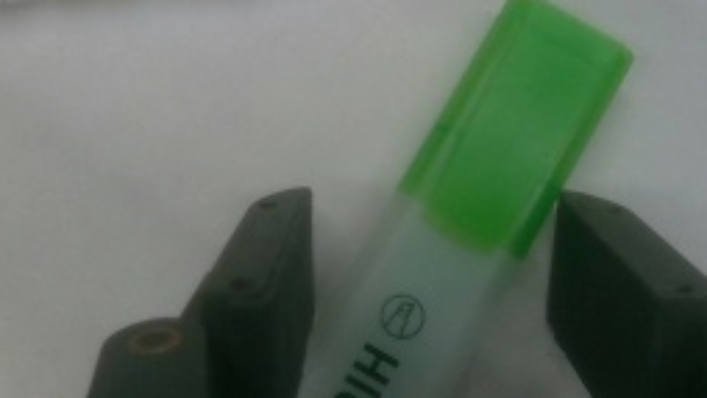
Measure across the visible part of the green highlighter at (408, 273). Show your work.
Physical size ~ 2.1 cm
Endpoints: (366, 250), (483, 314)
Size in pixels = sqrt((483 - 366)**2 + (314 - 250)**2) = 133 px
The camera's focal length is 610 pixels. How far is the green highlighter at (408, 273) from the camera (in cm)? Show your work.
Distance = focal length * physical size / size in pixels = 610 * 2.1 / 133 = 9.6 cm
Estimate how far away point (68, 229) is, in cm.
10.9
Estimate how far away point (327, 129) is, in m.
0.109
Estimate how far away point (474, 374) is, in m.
0.107
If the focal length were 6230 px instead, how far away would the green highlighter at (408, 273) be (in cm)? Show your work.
Distance = focal length * physical size / size in pixels = 6230 * 2.1 / 133 = 98.4 cm
